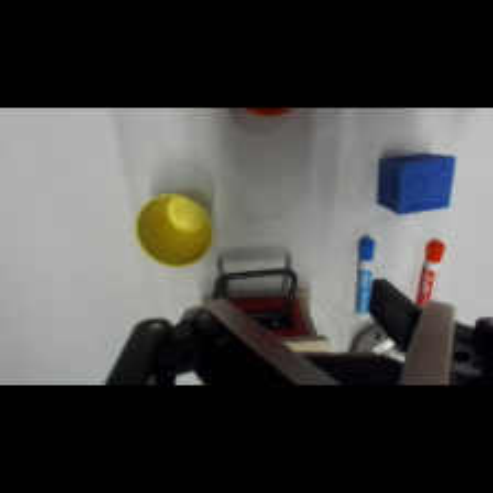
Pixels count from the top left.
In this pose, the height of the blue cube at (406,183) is 0.05 m.
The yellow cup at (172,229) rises 0.07 m from the table.
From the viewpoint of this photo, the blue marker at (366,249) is 0.34 m away.
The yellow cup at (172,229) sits 0.34 m from the camera.
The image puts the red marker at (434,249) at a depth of 0.35 m.
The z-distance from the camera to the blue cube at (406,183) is 0.28 m.
